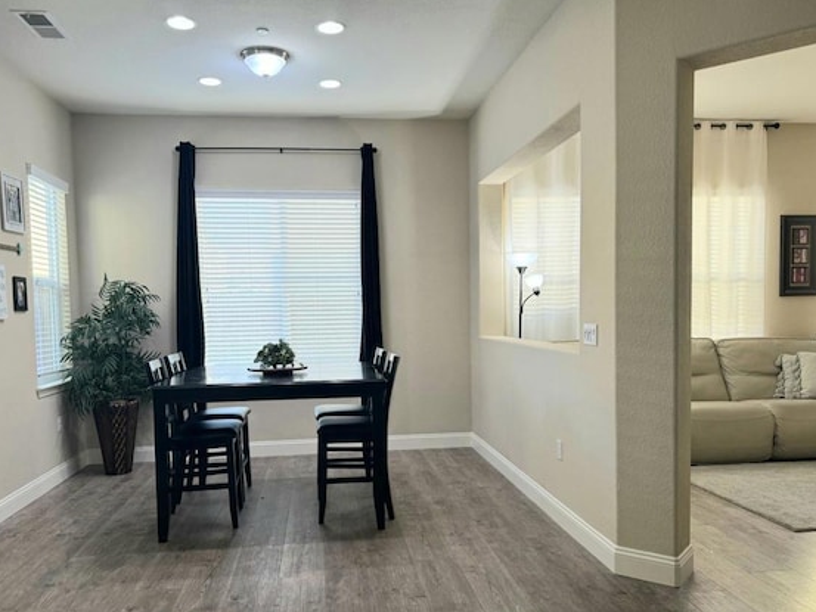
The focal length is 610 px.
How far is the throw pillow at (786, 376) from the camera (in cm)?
516.0
